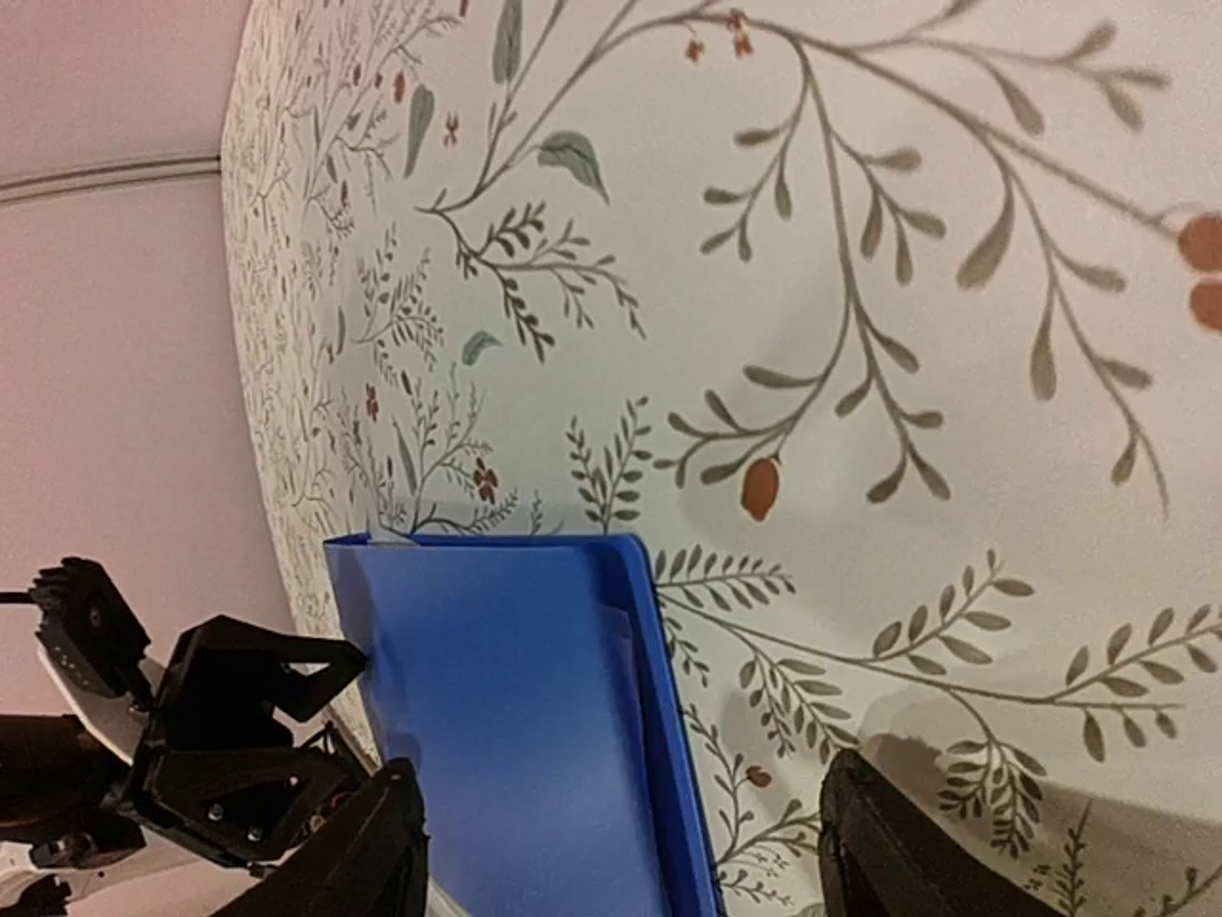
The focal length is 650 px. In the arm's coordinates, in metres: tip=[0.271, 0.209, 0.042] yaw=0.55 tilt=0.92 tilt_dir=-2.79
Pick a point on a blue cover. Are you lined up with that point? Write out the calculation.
Blue cover: at (520, 679)
Where the gripper would land, going straight down: (763, 707)
Error right in the picture ≈ -0.068 m
Error up in the picture ≈ -0.023 m, ignoring height (the point only appears above the landing spot because of the viewpoint)
Picture right, in the arm's axes = (cos(yaw), sin(yaw)) = (cos(0.55), sin(0.55)) = (0.853, 0.523)
Picture up, in the arm's axes = (-sin(yaw), cos(yaw)) = (-0.523, 0.853)
Move = error right × picture right + error up × picture up = -0.068 × (0.853, 0.523) + (-0.023) × (-0.523, 0.853) = (-0.046, -0.055) m
New position = tip + move = (0.271, 0.209) + (-0.046, -0.055) = (0.225, 0.154) m
Distance to move = √((-0.046)² + (-0.055)²) = 0.072 m
Lined up (within 0.02 m)? 0.072 ≥ 0.02, so no
